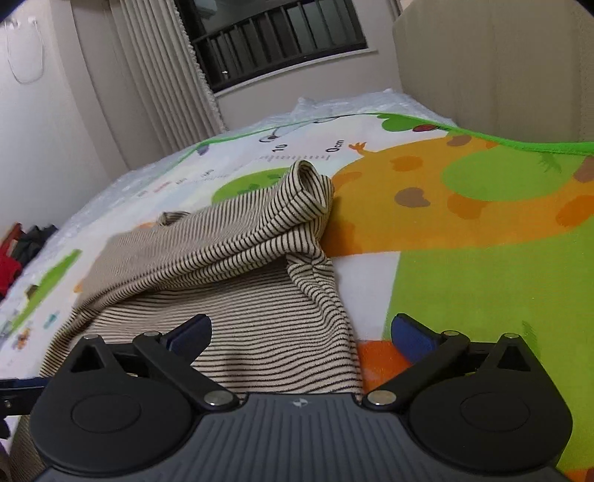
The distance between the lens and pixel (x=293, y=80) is 1.768 m.
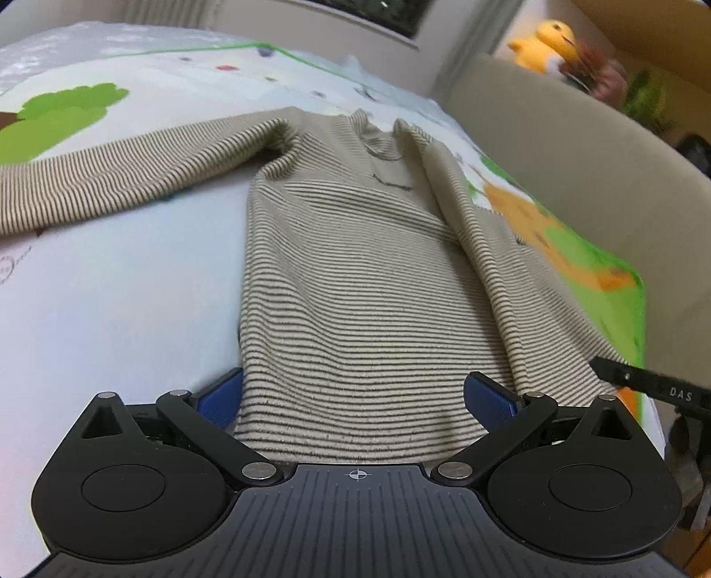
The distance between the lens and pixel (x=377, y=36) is 1.611 m.
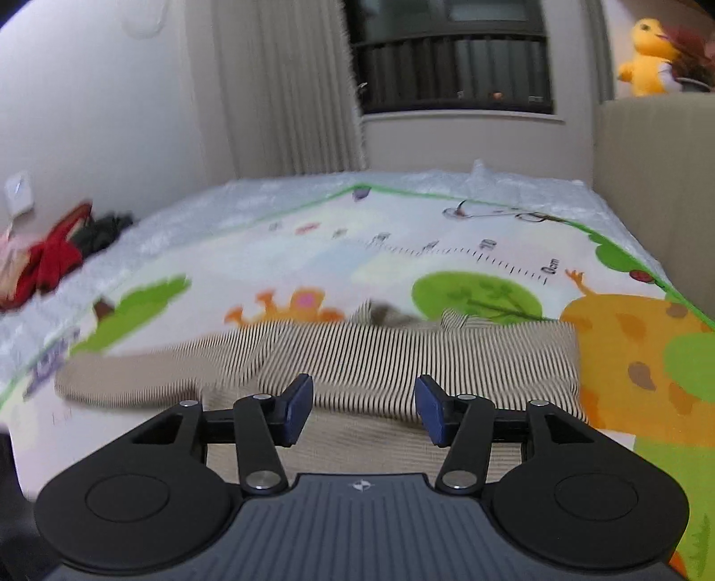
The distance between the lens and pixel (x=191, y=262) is 0.616 m.
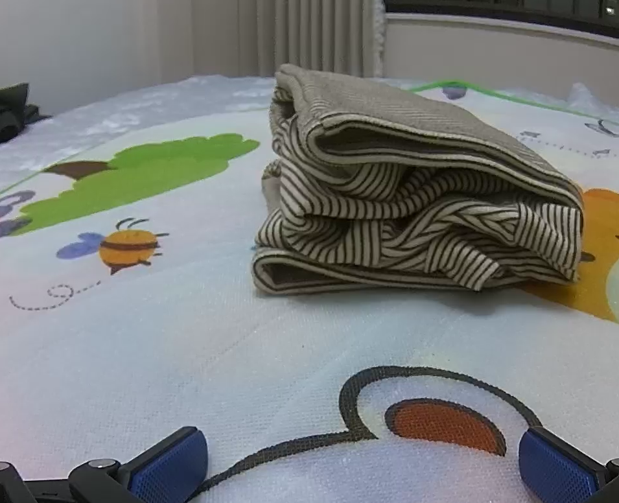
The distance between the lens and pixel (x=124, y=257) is 0.277 m.
